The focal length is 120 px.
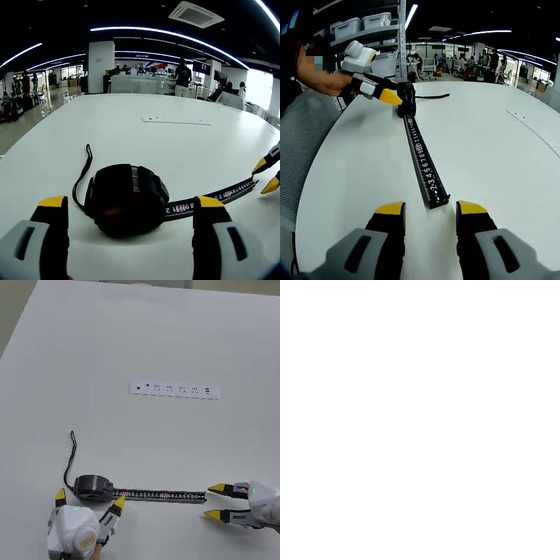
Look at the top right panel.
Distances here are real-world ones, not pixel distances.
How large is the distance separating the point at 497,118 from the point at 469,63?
200.04 inches

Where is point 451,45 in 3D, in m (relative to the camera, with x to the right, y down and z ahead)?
(1.415, -4.796, 4.711)

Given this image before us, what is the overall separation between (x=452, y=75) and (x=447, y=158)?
5430mm

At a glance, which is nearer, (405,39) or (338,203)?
(338,203)

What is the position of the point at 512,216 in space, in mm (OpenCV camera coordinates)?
(115, 98, 101)

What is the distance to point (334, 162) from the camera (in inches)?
7.88

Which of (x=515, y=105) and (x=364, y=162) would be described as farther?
(x=515, y=105)

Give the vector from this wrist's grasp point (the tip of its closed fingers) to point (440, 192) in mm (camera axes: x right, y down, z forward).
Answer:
(7, -5, 12)

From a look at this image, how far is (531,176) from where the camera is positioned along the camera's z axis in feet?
0.46

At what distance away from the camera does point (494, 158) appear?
18.3 centimetres

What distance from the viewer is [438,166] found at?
18.3 centimetres

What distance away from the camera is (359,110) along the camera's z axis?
397 millimetres

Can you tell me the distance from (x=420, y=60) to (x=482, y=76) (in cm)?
240.0

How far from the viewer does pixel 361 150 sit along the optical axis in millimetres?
223

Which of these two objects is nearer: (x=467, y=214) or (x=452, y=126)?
(x=467, y=214)

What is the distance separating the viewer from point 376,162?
0.20 meters

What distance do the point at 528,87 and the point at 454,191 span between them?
606.3cm

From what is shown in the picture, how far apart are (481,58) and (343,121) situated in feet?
18.33

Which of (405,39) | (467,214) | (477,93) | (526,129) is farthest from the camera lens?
(405,39)

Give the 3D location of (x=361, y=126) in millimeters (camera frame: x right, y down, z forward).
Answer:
(-157, -35, 299)

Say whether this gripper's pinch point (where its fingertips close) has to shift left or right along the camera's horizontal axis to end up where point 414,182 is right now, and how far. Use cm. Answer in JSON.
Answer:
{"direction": "left", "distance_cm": 2.4}

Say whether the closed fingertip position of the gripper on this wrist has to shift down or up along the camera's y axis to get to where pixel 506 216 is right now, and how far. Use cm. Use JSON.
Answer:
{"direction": "down", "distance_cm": 3.0}

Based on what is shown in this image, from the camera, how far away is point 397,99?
25.5 cm

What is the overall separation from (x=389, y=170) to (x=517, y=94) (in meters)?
0.83

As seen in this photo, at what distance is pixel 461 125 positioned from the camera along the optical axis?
270 mm

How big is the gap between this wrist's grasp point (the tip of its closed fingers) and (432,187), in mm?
20

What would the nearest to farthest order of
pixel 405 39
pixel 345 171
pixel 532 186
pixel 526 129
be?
pixel 532 186 → pixel 345 171 → pixel 526 129 → pixel 405 39
